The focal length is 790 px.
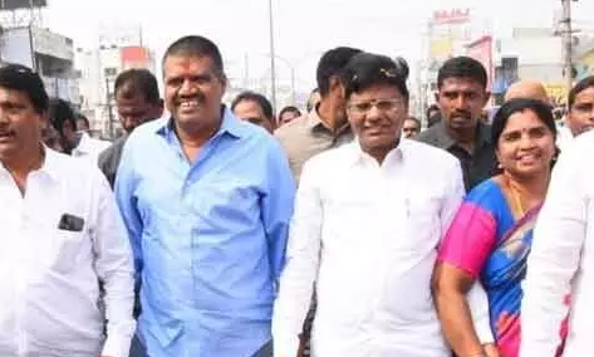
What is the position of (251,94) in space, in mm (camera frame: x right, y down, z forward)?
(-292, -521, 5001)

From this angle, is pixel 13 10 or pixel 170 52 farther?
pixel 13 10

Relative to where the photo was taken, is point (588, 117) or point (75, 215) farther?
point (588, 117)

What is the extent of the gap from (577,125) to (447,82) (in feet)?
3.18

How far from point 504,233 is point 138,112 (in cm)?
250

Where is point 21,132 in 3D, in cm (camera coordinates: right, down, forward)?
(-91, -16, 252)

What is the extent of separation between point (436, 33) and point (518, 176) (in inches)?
2650

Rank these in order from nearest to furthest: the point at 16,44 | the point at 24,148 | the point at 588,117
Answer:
the point at 24,148 → the point at 588,117 → the point at 16,44

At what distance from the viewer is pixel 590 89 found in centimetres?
424

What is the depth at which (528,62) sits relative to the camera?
61.6 m

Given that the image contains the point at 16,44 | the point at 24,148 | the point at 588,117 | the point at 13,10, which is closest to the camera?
the point at 24,148

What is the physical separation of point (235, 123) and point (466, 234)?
34.8 inches

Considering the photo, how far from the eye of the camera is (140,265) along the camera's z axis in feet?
9.69

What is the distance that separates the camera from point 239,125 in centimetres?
288

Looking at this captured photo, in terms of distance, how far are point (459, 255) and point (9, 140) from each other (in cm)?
152

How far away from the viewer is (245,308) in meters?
2.72

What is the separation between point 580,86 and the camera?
14.0 feet

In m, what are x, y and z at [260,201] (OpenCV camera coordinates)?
(-0.13, 0.08, 2.84)

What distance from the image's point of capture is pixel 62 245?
2518 mm

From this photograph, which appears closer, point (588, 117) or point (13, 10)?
point (588, 117)

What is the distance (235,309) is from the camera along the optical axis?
270 centimetres

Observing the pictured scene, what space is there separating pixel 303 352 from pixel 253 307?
805mm

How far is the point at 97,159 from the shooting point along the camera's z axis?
417 centimetres
